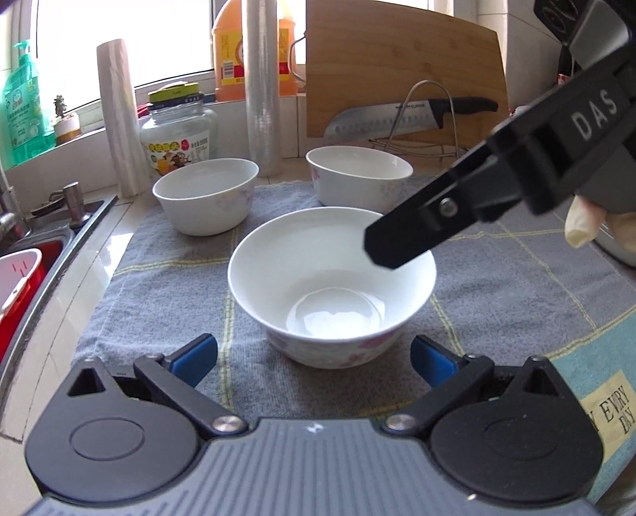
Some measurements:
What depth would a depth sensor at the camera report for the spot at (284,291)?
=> roughly 7.4 inches
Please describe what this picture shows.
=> The picture shows white bowls on a cloth on a kitchen counter, with a gripper in the foreground and a knife, a wooden board and several containers behind them.
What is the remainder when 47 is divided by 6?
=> The remainder is 5
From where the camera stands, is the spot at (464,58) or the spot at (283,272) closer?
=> the spot at (283,272)
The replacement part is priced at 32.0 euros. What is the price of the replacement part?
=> The replacement part is priced at 32.0 euros.
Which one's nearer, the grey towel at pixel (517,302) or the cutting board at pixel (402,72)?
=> the grey towel
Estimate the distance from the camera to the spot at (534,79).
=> roughly 16.7 inches
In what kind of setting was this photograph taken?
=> A kitchen counter beside a sink
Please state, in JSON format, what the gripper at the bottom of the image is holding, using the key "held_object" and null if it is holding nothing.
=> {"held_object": null}
